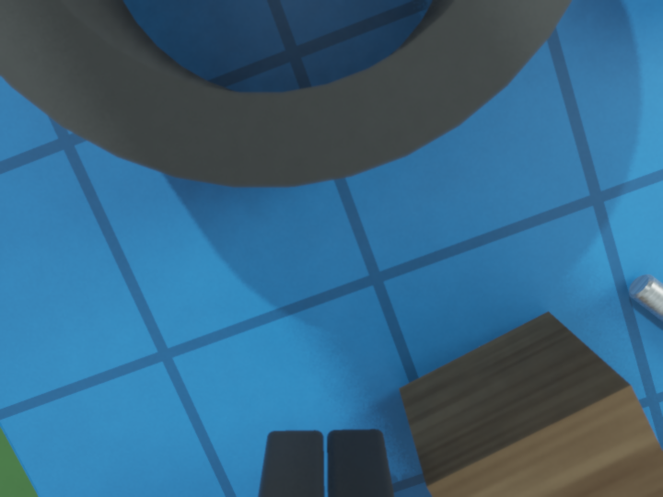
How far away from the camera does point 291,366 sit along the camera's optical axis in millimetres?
155

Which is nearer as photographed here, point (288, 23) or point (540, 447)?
point (540, 447)

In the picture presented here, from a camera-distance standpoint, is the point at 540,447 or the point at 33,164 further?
the point at 33,164

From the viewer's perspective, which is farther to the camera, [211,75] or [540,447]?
[211,75]

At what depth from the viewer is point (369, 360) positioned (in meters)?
0.155

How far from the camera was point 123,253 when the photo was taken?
0.483 ft

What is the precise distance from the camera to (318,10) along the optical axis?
0.136 meters

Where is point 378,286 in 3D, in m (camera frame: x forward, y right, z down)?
(0.150, 0.011, 0.009)

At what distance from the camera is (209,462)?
0.525 feet

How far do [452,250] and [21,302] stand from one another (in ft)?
0.341

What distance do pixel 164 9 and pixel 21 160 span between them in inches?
1.86

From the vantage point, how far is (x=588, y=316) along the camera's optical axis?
15.3 cm

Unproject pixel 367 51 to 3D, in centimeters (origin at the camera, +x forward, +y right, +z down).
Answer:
(13.8, 0.8, -4.4)

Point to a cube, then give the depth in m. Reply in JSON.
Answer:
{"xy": [532, 421], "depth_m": 0.117}

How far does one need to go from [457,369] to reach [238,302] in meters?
0.055

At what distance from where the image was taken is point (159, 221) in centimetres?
14.6

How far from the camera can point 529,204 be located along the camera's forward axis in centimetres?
14.7

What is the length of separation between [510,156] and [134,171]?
8.7 cm
